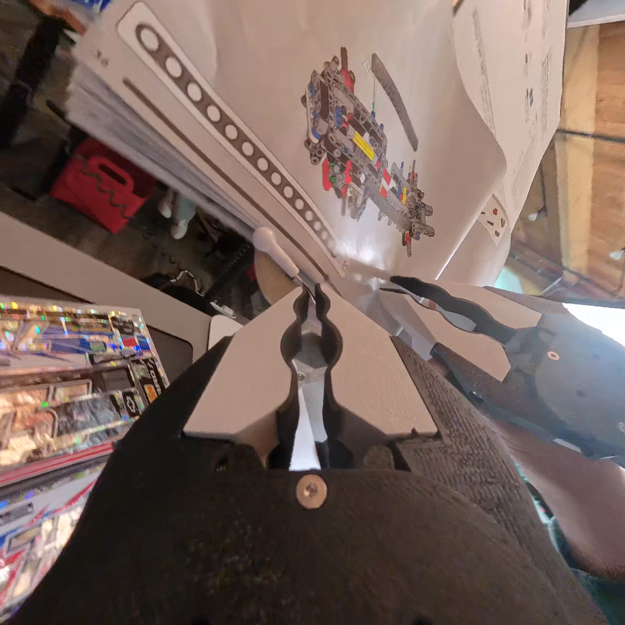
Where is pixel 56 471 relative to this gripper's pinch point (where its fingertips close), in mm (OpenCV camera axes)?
(-149, 107, 0)

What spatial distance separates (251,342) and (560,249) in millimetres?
5700

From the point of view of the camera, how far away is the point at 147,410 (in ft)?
0.23

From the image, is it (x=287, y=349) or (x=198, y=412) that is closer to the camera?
(x=198, y=412)

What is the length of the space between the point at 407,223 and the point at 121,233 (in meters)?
1.74

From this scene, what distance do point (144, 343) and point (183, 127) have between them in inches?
8.28

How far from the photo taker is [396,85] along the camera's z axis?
15.9 cm

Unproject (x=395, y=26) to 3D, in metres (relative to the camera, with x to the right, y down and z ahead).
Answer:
(0.047, -0.162, 0.148)

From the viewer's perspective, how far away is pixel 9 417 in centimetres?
15.3

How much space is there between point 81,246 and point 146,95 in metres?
1.51

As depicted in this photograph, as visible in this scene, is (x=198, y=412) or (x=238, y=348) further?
(x=238, y=348)

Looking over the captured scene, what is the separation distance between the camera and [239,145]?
4.87 inches

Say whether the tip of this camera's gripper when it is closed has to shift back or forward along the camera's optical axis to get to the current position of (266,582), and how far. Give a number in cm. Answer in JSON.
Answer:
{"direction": "back", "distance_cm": 11.3}

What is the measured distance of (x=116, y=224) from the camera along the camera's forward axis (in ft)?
4.47

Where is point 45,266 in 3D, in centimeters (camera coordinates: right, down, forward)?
(-23.2, -4.0, 22.8)

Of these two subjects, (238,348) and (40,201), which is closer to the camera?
(238,348)

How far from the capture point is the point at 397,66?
156mm

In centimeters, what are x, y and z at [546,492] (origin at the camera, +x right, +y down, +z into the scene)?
(15.9, 12.2, 17.8)

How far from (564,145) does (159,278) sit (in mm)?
4081

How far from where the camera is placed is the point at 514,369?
0.15 metres

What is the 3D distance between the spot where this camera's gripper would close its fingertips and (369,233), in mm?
63

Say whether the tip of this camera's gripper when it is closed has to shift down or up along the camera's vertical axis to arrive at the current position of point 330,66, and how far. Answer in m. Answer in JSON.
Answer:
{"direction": "up", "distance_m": 0.114}

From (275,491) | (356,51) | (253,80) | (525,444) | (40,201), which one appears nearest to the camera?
(275,491)

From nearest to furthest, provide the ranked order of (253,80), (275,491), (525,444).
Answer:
(275,491) < (253,80) < (525,444)

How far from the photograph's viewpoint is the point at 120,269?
51.36 inches

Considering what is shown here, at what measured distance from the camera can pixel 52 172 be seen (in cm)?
124.5

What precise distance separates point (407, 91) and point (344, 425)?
198 mm
